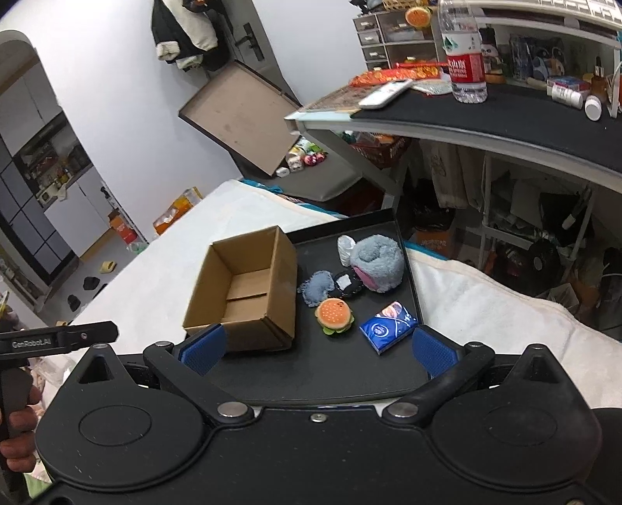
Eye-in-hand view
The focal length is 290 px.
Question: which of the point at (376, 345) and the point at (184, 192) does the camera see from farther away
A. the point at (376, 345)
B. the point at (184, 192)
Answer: B

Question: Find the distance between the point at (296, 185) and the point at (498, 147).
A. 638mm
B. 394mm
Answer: A

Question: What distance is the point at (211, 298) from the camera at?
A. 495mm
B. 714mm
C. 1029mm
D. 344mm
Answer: A

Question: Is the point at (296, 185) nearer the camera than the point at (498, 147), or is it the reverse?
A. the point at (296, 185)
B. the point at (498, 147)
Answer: B

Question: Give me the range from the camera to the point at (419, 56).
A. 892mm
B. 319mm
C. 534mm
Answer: C

